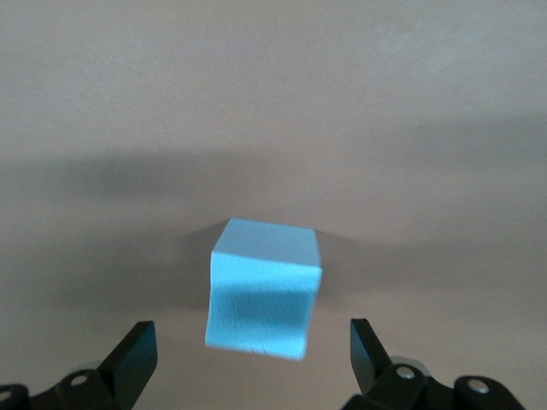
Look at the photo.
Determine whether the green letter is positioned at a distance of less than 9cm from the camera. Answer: No green letter in view, so I can't say.
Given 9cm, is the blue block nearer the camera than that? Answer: no
